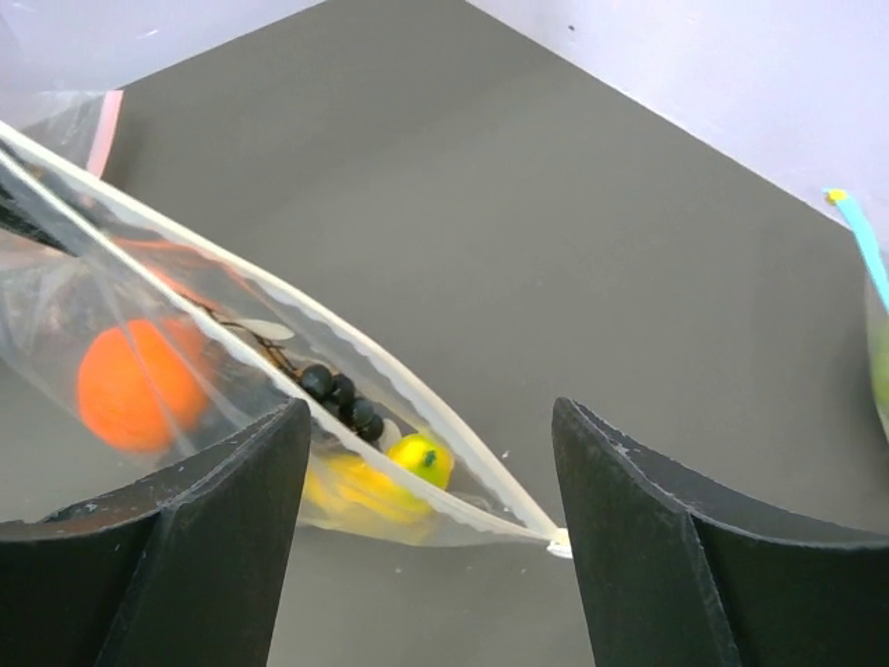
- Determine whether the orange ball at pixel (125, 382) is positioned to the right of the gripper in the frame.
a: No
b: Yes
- a
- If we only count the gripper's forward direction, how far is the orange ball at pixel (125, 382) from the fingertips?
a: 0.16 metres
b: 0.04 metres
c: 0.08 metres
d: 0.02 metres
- c
